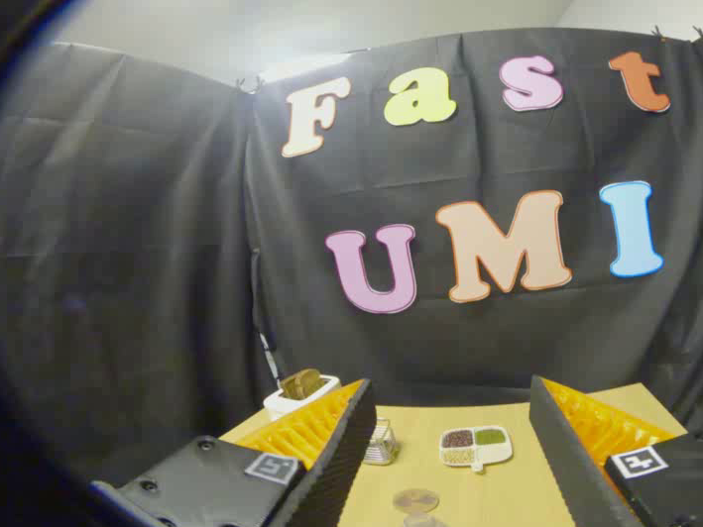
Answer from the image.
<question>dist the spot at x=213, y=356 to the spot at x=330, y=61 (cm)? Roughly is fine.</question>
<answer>Roughly 134 centimeters in a straight line.</answer>
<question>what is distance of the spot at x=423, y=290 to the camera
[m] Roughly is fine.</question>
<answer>0.92 meters, roughly.</answer>
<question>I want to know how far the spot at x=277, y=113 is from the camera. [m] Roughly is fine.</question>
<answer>Around 1.17 meters.</answer>
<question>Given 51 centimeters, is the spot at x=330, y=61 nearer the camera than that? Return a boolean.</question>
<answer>False</answer>
